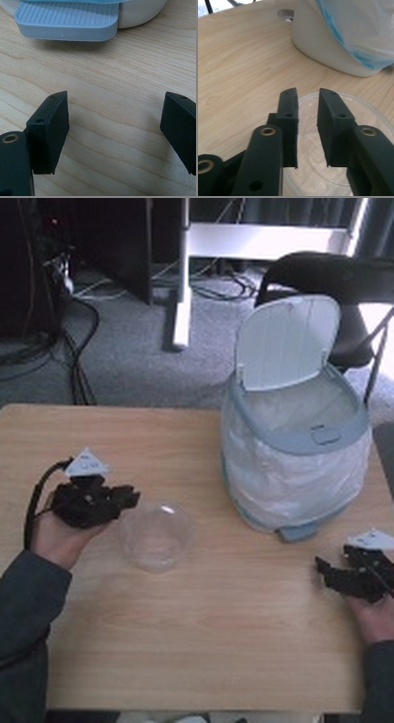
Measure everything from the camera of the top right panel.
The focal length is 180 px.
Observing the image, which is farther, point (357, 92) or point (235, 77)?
point (357, 92)

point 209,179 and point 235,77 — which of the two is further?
point 235,77

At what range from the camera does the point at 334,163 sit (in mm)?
82

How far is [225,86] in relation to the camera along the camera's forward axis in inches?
9.99

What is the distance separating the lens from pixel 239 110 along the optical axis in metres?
0.234

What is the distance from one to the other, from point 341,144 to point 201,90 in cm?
22.5

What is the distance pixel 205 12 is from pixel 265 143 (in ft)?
4.882

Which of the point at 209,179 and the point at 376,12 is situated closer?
the point at 209,179

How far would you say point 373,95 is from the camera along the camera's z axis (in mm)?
293

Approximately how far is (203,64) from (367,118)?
260 mm

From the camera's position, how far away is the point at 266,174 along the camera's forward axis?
5.1cm

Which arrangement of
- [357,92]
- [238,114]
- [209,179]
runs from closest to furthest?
1. [209,179]
2. [238,114]
3. [357,92]

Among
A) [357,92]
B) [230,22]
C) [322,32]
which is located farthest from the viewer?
[230,22]

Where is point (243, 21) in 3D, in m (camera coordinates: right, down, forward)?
(-0.105, -0.153, 0.354)

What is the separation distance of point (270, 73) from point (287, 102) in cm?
19.8

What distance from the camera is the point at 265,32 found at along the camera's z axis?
344mm

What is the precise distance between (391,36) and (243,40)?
0.777 feet

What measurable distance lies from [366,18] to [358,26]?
13 millimetres

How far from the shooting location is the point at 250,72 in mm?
278

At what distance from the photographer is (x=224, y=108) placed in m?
0.233

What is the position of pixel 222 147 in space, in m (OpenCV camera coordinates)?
(-0.085, 0.057, 0.202)

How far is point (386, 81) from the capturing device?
1.045 feet

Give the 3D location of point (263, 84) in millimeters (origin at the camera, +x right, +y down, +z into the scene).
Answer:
(-49, -20, 267)
